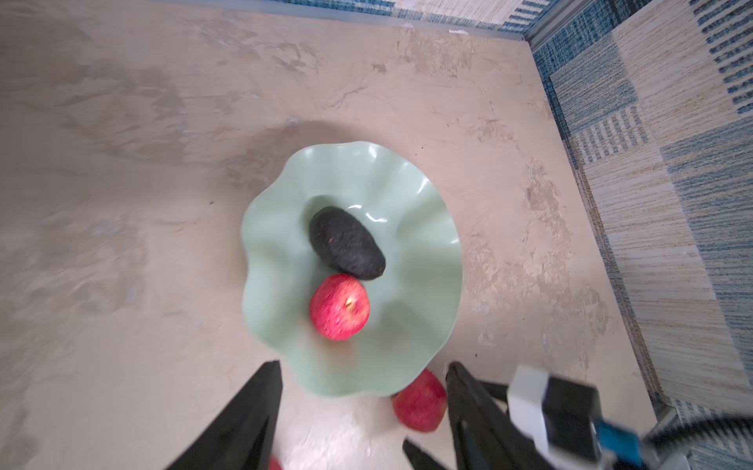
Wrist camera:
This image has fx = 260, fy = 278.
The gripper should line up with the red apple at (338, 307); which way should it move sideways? Left
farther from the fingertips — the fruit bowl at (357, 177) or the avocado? The fruit bowl
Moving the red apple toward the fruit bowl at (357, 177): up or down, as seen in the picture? Up
